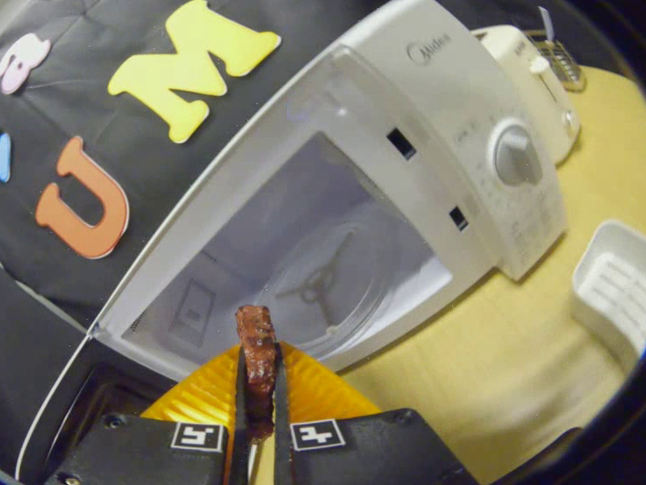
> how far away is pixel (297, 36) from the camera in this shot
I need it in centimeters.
about 45.6cm
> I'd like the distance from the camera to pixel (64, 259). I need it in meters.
about 0.572m
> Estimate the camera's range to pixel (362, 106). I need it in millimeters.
about 127mm
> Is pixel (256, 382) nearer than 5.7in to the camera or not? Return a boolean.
true
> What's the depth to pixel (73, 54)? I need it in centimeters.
about 33.2cm
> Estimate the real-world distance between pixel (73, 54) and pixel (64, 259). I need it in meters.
about 0.714m
